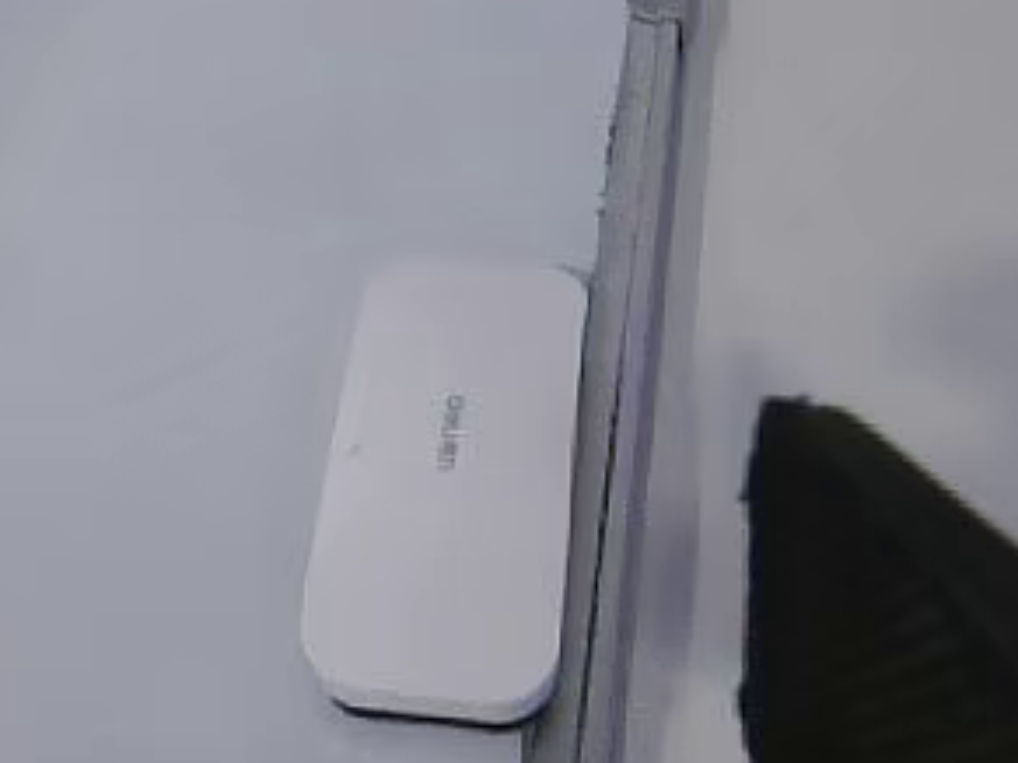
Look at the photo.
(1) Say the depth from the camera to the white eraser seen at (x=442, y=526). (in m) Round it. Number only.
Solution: 0.41
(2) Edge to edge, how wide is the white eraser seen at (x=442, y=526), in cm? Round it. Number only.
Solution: 6
